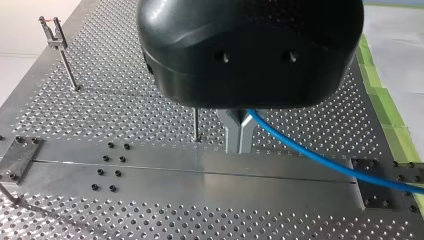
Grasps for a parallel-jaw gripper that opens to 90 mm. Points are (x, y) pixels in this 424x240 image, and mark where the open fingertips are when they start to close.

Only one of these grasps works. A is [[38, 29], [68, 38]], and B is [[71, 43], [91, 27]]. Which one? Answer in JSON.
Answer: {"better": "A", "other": "misses"}

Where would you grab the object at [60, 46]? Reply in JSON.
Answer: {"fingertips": [[41, 41], [64, 25]]}

